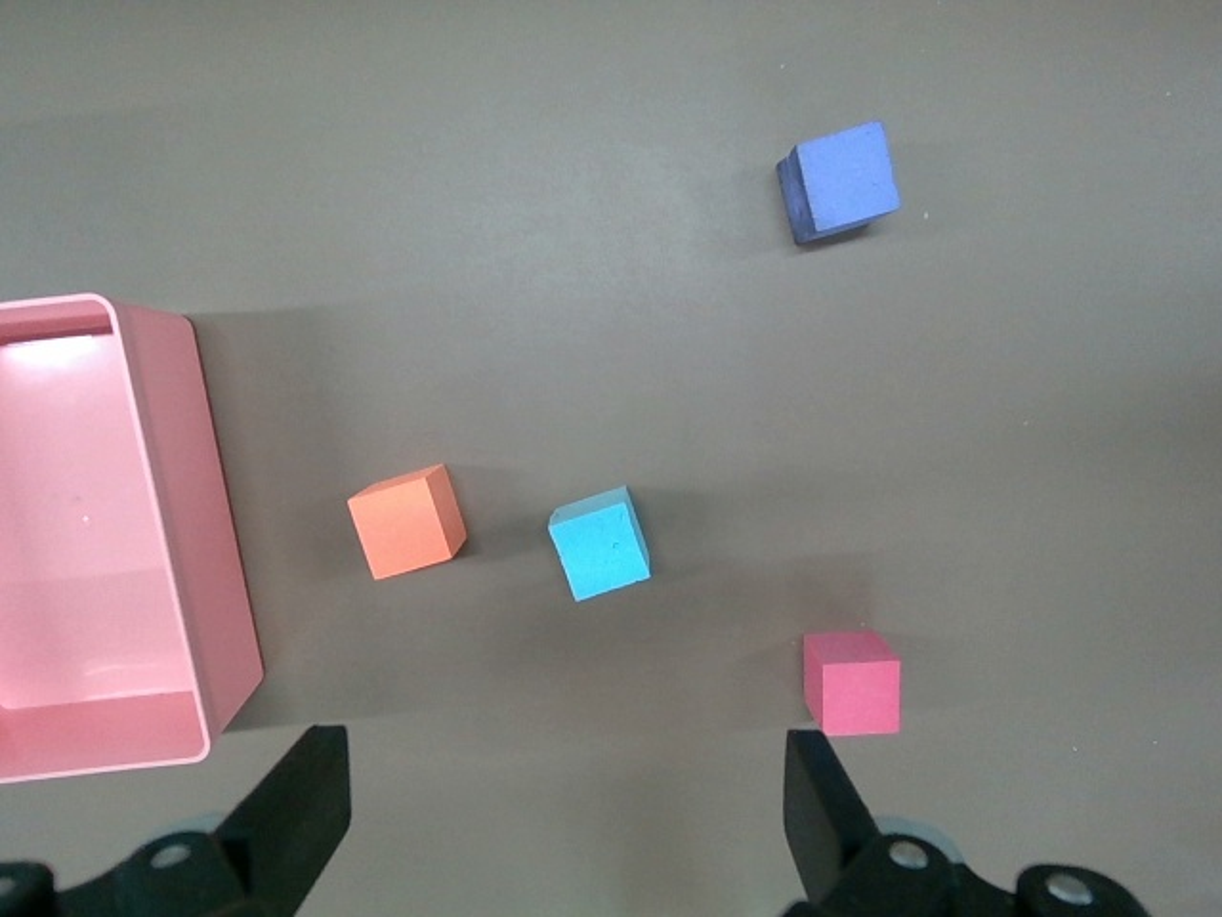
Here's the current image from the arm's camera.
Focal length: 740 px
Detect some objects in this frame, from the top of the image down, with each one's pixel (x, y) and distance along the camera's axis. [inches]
1. light blue cube: [841, 182], 19.0 in
2. orange cube: [407, 522], 20.5 in
3. light blue cube: [598, 539], 20.3 in
4. pink plastic bin: [128, 637], 23.5 in
5. pink cube: [852, 681], 21.4 in

